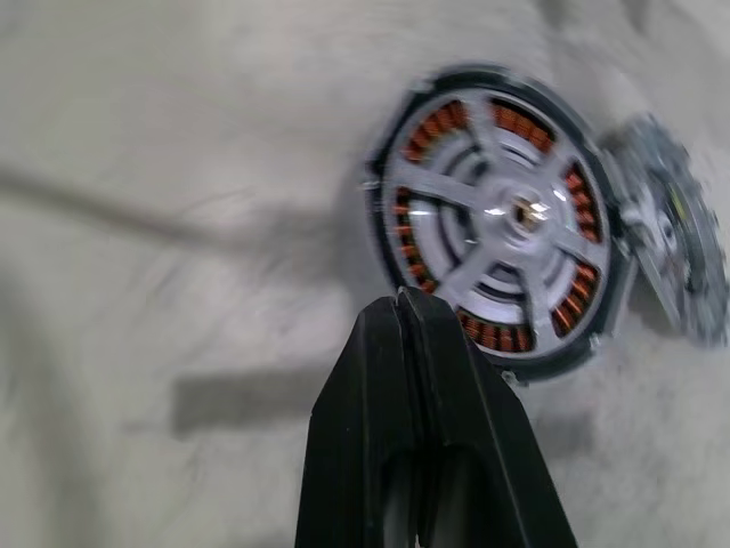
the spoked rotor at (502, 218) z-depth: 5.2 inches.
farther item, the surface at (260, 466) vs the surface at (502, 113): The surface at (502, 113).
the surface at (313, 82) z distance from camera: 5.7 inches.
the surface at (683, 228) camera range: 6.8 inches.
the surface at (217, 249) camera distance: 4.9 inches.
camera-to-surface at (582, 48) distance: 7.8 inches.
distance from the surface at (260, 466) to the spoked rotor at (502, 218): 3.8 inches.
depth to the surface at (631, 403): 6.6 inches.
